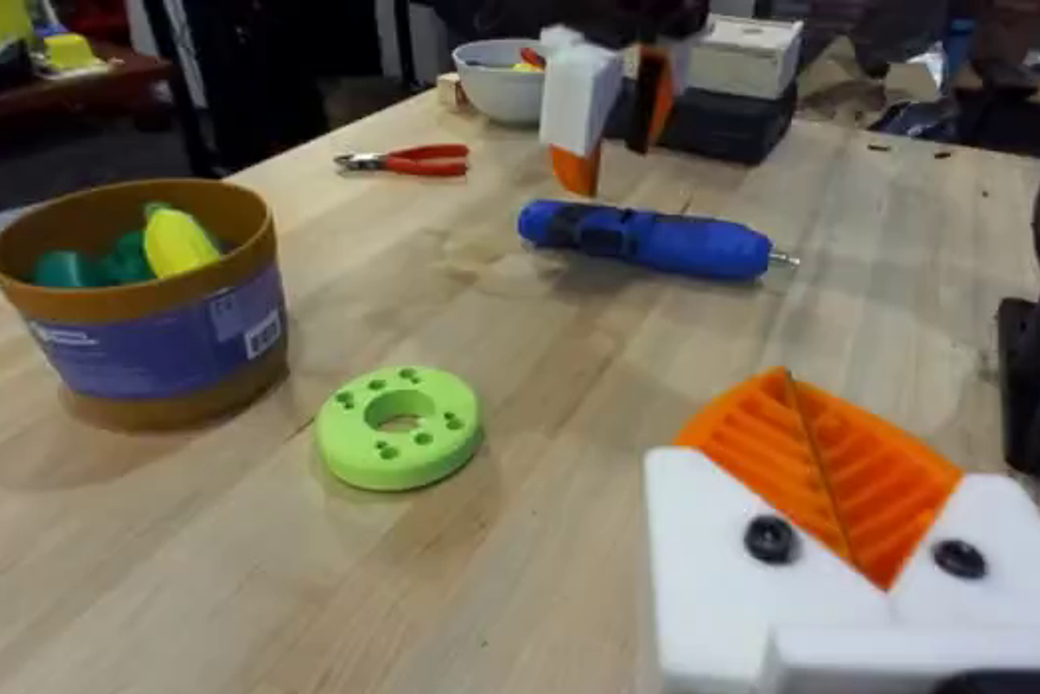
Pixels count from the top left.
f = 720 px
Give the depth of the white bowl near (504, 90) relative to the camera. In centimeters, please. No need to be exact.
81
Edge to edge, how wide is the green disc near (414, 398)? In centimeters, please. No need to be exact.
9
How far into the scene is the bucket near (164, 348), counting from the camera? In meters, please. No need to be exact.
0.37
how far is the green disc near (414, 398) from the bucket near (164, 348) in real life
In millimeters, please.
128
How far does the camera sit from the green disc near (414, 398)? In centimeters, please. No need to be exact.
42
